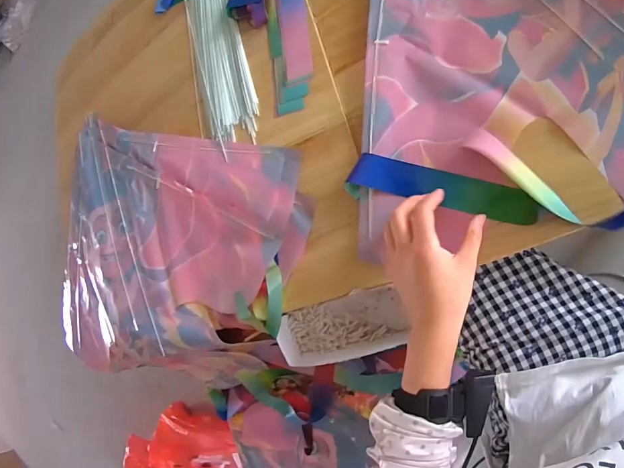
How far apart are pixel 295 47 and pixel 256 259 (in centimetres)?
28.5

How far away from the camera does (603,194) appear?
348 millimetres

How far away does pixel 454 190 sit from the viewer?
0.427 m

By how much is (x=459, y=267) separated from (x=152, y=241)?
486 mm

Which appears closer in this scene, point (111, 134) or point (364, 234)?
point (364, 234)

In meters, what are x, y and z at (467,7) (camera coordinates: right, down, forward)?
(0.172, -0.264, 0.403)

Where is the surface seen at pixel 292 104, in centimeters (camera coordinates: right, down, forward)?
(-2.8, -16.6, 51.9)

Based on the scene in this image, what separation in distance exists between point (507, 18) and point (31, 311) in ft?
7.422

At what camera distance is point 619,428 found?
265 millimetres

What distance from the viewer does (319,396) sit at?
758 mm

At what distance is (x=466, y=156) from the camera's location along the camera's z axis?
41.8 centimetres

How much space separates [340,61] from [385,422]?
42.0 cm

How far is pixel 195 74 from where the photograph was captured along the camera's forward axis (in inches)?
24.02

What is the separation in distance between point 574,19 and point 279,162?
1.325 feet

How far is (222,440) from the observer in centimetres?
125.5

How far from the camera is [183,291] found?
62.7 cm

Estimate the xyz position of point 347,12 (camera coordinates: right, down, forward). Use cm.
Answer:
(3.7, -28.7, 48.1)

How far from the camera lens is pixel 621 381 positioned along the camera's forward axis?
31.1cm

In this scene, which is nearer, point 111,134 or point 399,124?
point 399,124

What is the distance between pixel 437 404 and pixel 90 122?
0.798 m

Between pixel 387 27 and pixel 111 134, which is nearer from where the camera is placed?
pixel 387 27
